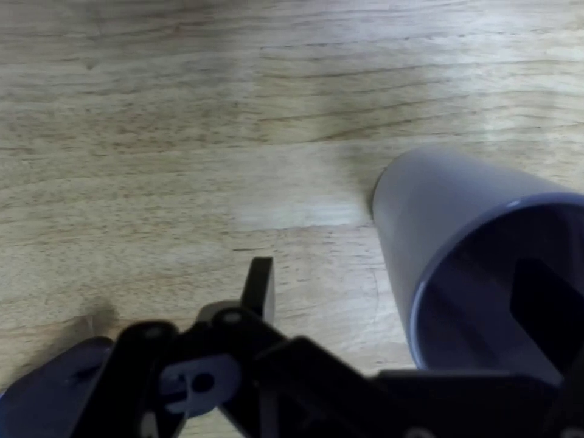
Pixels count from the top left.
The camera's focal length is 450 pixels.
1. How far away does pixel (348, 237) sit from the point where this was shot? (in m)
Pixel (348, 237) sits about 0.271 m away.
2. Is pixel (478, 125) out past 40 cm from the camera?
no
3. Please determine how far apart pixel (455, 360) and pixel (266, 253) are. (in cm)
approx 13.5 cm
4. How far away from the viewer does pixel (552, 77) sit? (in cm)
It's about 23.7 cm away.
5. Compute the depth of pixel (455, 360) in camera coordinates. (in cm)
That's 17.2 cm.
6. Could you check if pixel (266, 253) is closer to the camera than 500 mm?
yes
